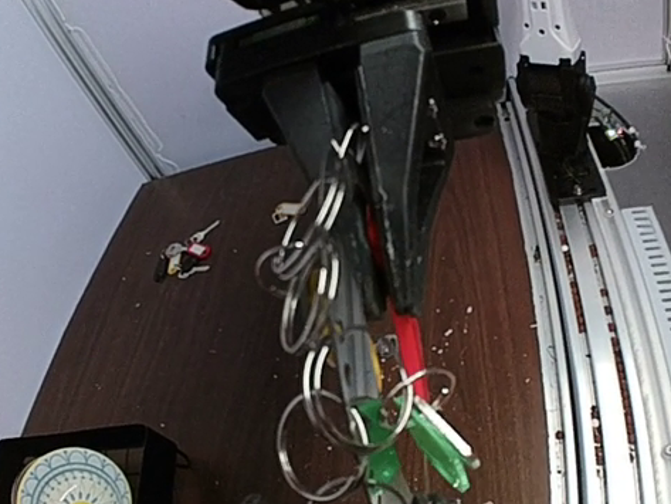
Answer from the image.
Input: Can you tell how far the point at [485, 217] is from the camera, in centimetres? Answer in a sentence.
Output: The point at [485, 217] sits 54.6 cm from the camera.
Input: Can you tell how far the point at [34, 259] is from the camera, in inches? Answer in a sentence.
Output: The z-distance from the camera to the point at [34, 259] is 26.7 in.
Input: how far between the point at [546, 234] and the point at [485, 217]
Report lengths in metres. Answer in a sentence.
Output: The actual distance between the point at [546, 234] and the point at [485, 217] is close to 0.078 m.
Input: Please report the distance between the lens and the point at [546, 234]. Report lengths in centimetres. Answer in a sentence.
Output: The camera is separated from the point at [546, 234] by 49.8 cm.
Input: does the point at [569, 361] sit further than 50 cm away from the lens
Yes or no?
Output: no
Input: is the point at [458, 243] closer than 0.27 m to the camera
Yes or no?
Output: no
